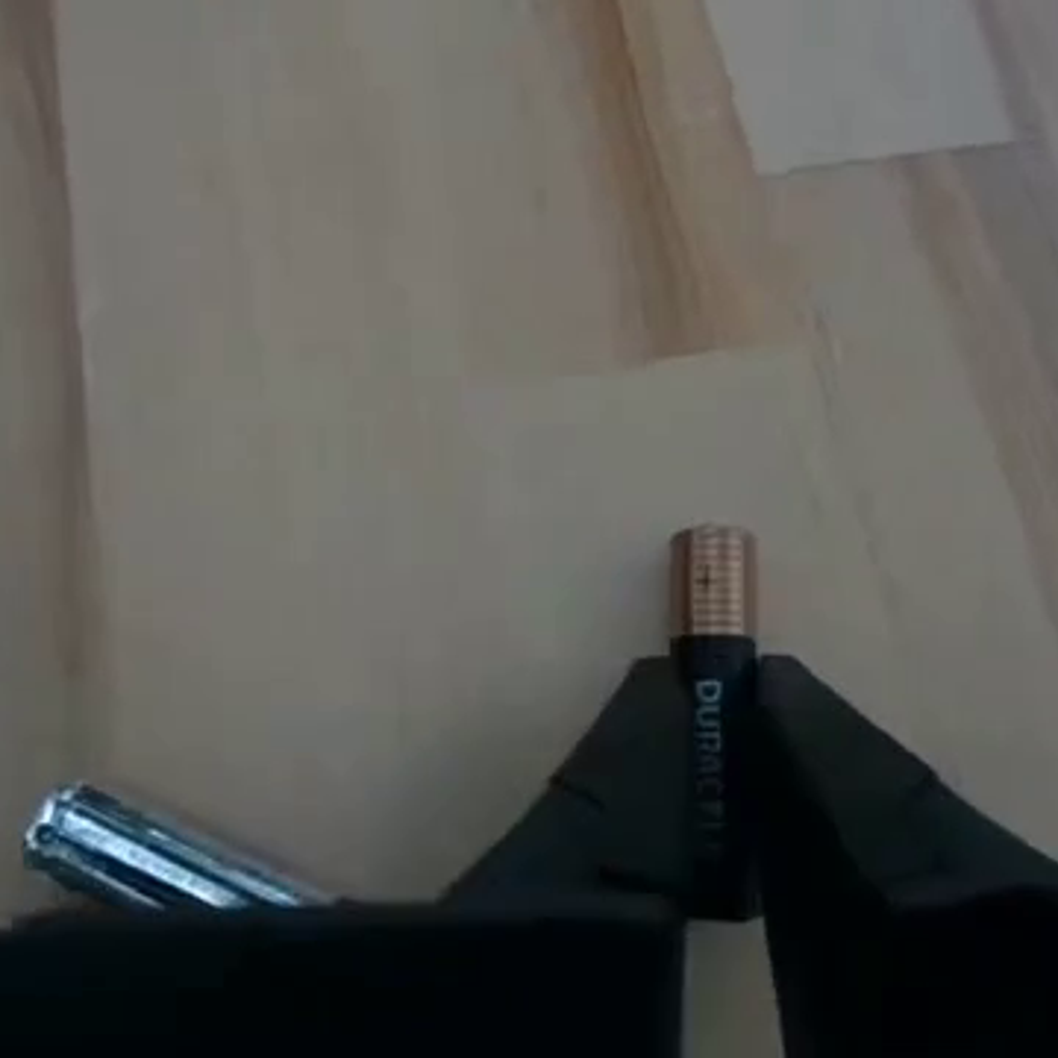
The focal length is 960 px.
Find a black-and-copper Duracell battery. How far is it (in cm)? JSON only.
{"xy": [712, 548], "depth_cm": 11.0}
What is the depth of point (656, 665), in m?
0.104
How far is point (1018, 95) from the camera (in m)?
0.142
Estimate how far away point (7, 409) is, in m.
0.115
